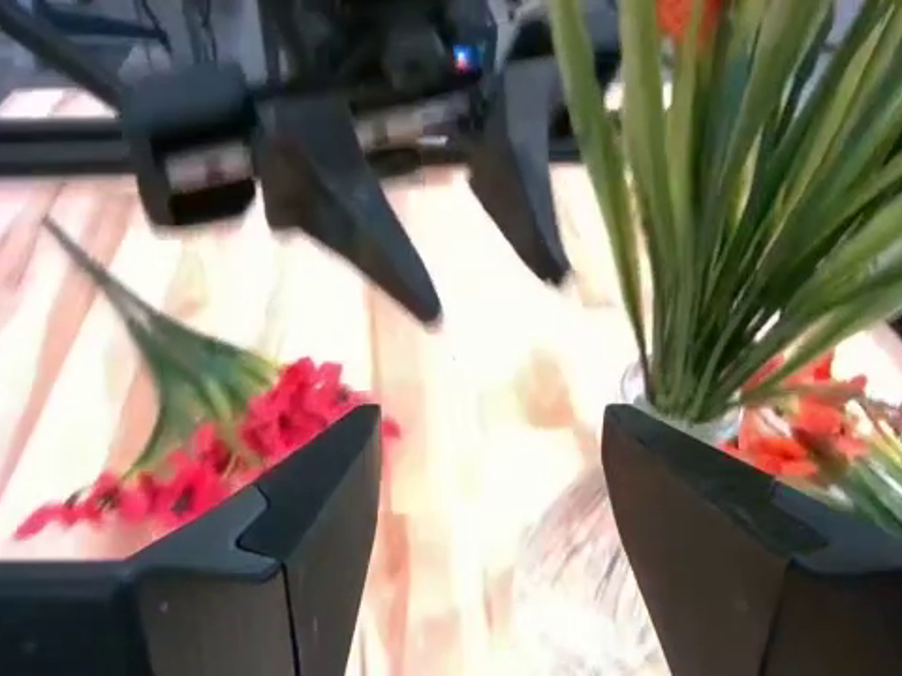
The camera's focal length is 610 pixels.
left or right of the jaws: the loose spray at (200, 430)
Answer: left
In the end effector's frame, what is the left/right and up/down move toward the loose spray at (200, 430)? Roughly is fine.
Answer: 14 centimetres left, 10 centimetres down
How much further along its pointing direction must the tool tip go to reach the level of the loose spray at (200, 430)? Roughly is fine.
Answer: 17 centimetres
